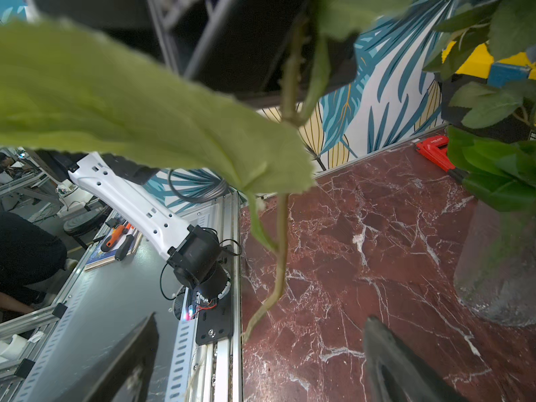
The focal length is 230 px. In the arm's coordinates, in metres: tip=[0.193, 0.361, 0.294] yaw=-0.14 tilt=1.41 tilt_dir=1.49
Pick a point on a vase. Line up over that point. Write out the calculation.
Vase: pixel (512, 265)
Where the gripper would land: below the image
Offset right in the image ≈ 0.213 m
Offset up in the image ≈ 0.102 m
Image right, in the arm's axes = (cos(yaw), sin(yaw)) = (cos(-0.14), sin(-0.14)) = (0.990, -0.140)
Image up, in the arm's axes = (-sin(yaw), cos(yaw)) = (0.140, 0.990)
Move = offset right × image right + offset up × image up = 0.213 × (0.990, -0.140) + 0.102 × (0.140, 0.990) = (0.225, 0.071) m
Target = tip + move = (0.193, 0.361) + (0.225, 0.071) = (0.418, 0.432) m
Length of the move = √(0.225² + 0.071²) = 0.236 m
Already lined up (within 0.02 m)? 0.236 ≥ 0.02, so no
